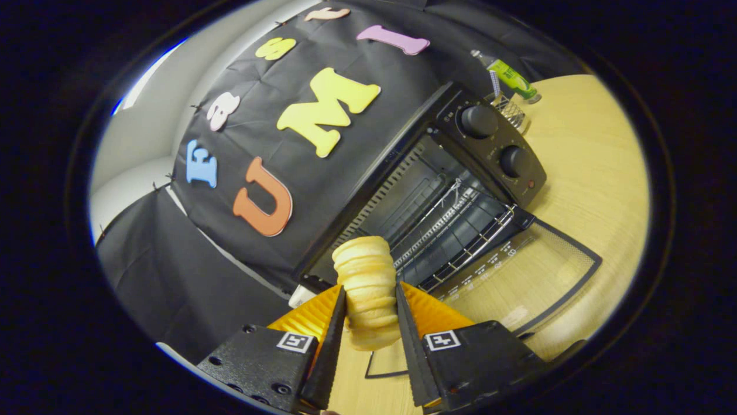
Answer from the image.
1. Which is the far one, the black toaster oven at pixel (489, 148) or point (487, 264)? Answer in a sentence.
Point (487, 264) is the farther one.
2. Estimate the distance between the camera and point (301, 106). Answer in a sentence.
It's about 0.564 metres away.
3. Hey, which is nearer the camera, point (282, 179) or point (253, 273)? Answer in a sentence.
Point (282, 179) is closest.
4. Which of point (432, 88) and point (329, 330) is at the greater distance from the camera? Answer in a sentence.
The more distant is point (432, 88).
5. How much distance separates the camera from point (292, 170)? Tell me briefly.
About 0.608 metres.
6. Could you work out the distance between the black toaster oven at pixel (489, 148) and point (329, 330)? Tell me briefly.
Looks like 0.193 metres.
